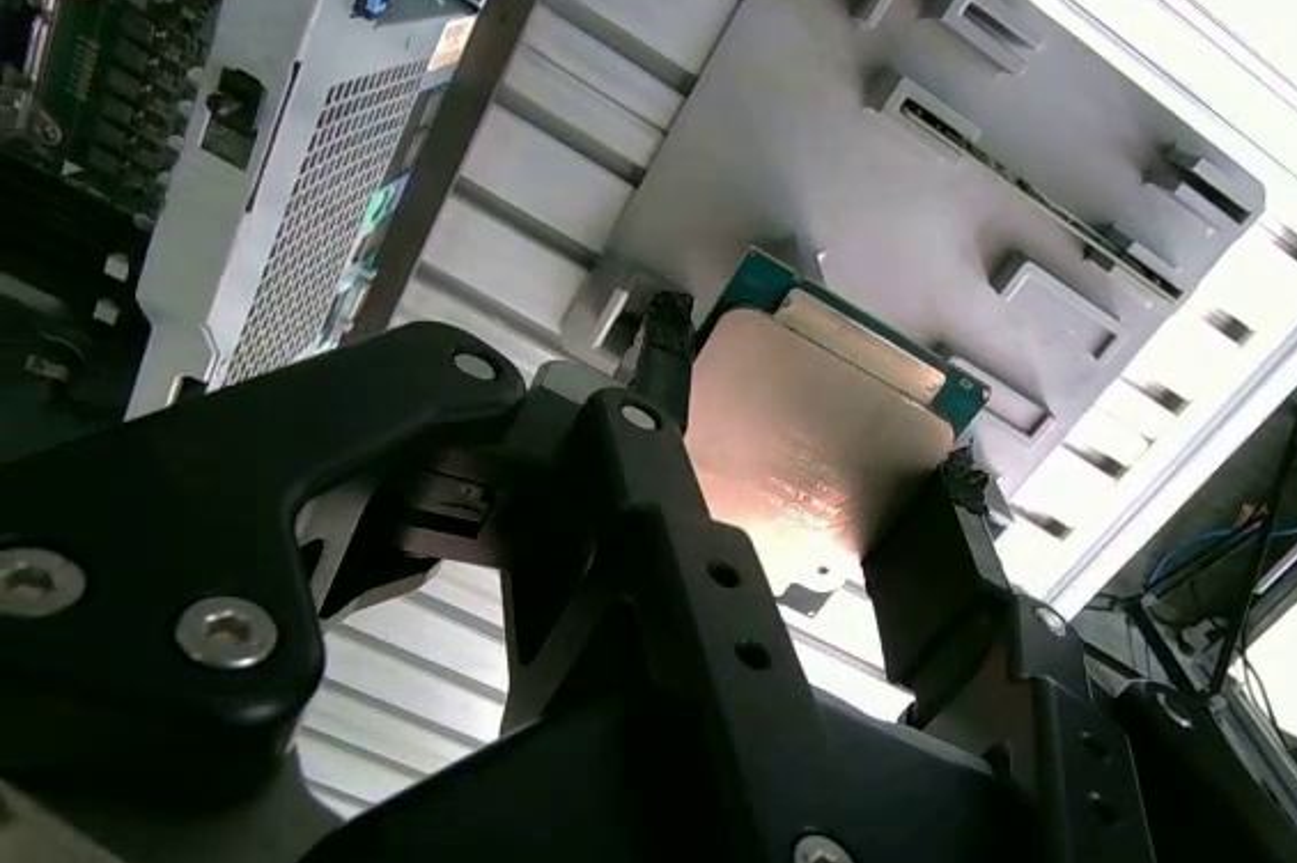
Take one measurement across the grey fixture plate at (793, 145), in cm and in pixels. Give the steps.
Physical size: about 21.6 cm
Opposite edges: (685, 104), (1133, 355)
Size in the image = sqrt((1133 - 685)^2 + (355 - 104)^2) = 514 px
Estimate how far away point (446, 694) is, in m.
0.50
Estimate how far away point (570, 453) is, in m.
0.11
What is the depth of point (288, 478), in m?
0.08
